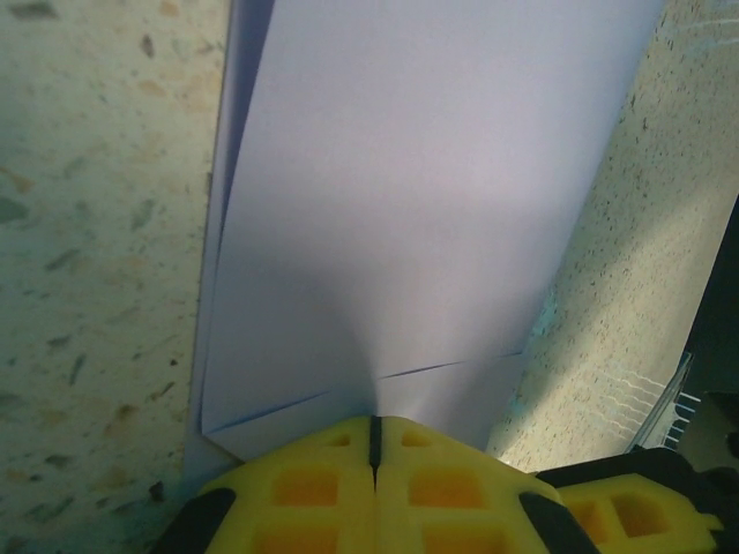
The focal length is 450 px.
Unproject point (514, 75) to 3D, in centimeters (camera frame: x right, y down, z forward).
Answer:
(3.0, -4.1, 9.2)

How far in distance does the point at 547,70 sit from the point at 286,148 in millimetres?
71

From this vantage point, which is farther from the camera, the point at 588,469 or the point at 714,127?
the point at 714,127

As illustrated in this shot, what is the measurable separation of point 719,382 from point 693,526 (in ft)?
1.949

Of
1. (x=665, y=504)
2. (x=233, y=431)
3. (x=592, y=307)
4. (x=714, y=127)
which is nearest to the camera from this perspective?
(x=233, y=431)

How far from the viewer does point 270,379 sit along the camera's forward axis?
0.232 ft

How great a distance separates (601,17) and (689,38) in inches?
3.87

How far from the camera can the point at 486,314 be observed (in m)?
0.117

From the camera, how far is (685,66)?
0.183 m

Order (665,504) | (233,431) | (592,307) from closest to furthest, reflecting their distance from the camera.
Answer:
(233,431)
(665,504)
(592,307)

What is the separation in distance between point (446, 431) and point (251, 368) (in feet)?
0.235

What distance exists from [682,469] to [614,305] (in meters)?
0.117

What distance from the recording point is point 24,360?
46 millimetres

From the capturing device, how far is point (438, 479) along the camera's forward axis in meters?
0.070

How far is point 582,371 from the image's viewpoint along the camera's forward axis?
0.208m

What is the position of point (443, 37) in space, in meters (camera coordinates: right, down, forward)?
(0.012, -0.040, 0.074)

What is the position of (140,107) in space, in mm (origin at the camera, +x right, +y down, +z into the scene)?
(-24, -18, 47)

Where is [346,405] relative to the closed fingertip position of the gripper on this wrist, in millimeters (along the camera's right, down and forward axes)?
(-6, -9, -6)

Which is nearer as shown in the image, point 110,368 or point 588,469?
point 110,368

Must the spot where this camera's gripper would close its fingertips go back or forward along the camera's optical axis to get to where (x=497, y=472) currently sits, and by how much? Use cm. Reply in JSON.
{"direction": "back", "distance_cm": 2.6}

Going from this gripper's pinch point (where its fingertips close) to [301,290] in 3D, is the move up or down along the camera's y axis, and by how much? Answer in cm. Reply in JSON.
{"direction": "up", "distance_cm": 3.2}

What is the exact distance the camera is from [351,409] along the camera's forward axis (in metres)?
0.088

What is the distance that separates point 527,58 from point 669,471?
0.105m

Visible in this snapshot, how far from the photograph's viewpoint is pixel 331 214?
0.227 feet

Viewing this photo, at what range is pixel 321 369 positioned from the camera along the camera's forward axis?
0.079 meters

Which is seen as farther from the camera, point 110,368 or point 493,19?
point 493,19

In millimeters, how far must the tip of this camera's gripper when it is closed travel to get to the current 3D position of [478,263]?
46
